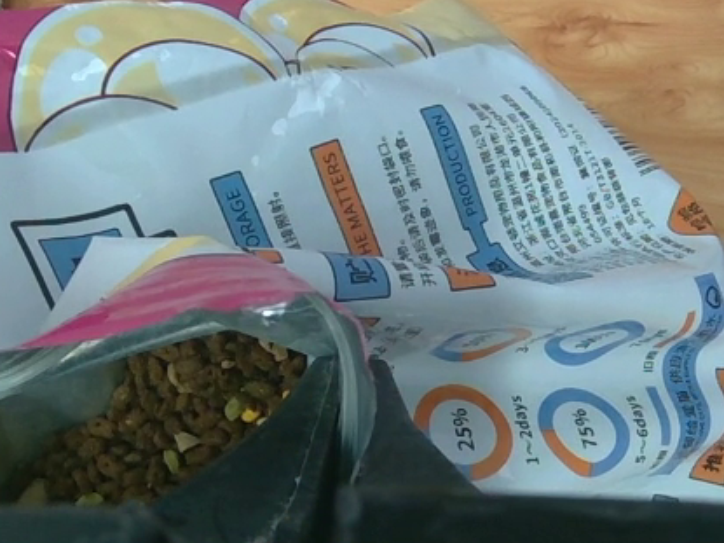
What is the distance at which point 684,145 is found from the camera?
369mm

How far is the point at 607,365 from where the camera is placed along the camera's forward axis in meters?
0.181

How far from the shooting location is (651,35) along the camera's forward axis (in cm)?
38.3

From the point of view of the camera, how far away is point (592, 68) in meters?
0.384

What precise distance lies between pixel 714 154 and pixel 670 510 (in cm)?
37.6

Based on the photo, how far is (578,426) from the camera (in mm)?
176

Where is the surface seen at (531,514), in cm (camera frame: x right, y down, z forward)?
(0.8, 1.1, 3.4)

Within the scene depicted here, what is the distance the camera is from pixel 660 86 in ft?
1.237

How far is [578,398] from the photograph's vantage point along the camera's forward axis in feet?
0.581

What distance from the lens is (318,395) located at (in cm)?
12.1

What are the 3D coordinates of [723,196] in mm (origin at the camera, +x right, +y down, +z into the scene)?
(176, -36, 362)

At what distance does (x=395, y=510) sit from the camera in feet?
0.113

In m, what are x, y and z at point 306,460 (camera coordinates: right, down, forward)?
(-0.007, 0.024, 0.094)
